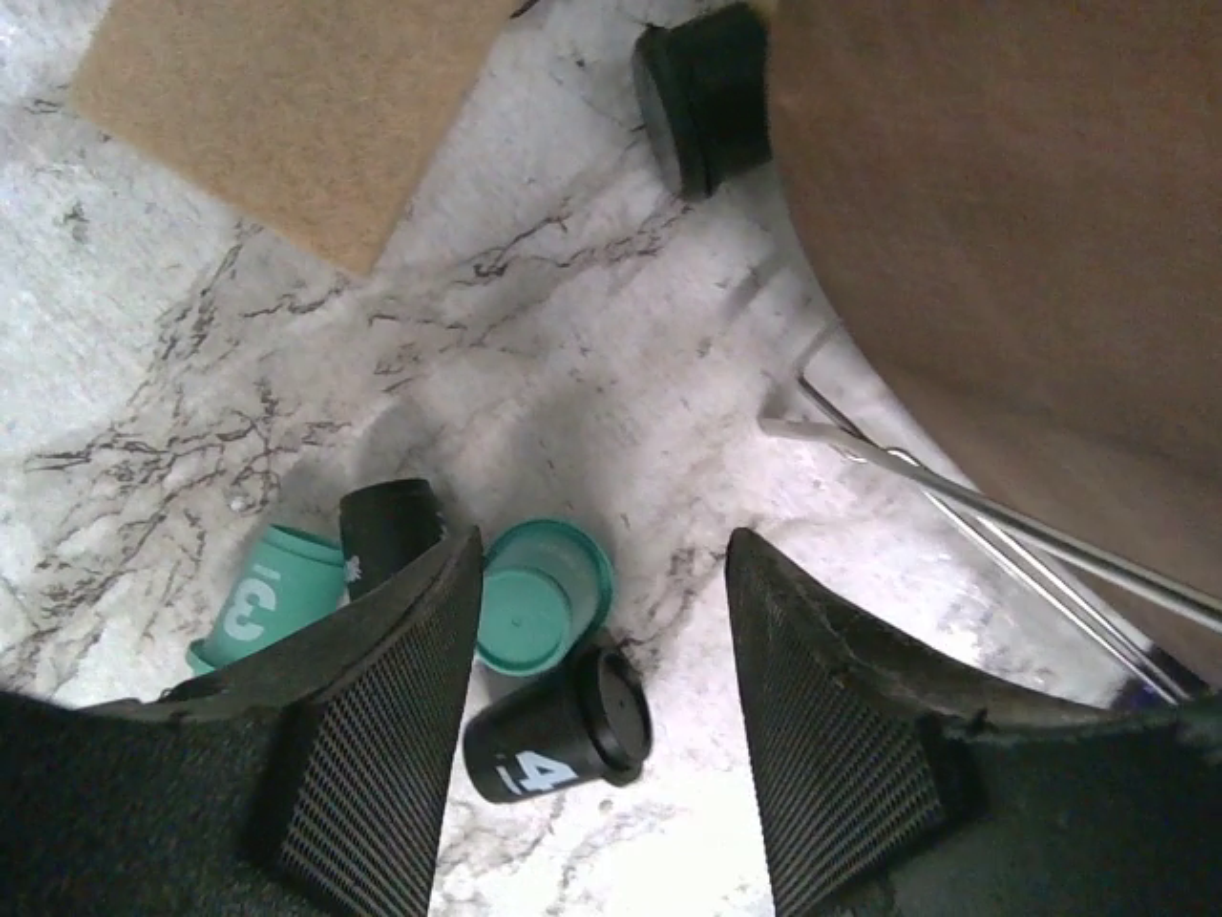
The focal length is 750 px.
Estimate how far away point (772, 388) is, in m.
0.20
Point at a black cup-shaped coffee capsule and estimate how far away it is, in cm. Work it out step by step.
Location: (392, 524)
Opposite edges: (344, 548), (441, 520)
Size in the image = √((441 − 344)² + (548 − 520)²) = 101 px
Actual size ≈ 2.5 cm
Depth = focal length × actual size ÷ size in the image = 750 × 2.5 ÷ 101 = 18.6 cm
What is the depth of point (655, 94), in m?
0.17
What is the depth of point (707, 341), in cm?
20.6
